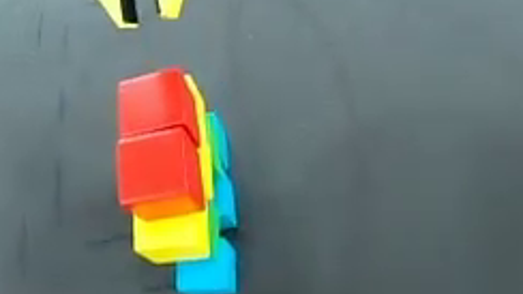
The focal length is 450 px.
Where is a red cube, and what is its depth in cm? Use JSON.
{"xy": [155, 164], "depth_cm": 18.6}
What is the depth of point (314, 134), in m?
0.308
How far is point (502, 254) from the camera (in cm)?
25.0
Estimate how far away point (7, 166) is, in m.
0.349
